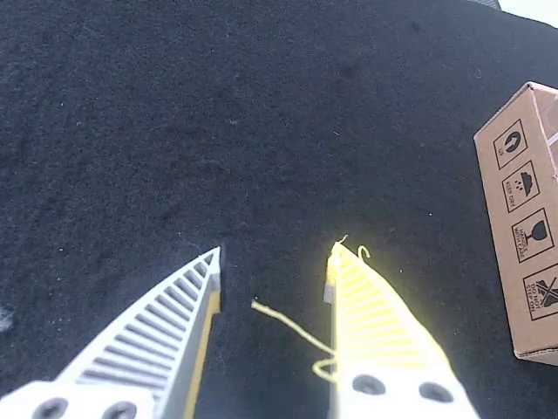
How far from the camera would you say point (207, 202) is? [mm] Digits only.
211

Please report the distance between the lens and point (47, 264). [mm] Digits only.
177

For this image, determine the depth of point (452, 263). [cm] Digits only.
22.6

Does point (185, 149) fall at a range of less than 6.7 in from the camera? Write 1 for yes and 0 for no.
0

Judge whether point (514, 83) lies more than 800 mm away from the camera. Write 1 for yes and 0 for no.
0

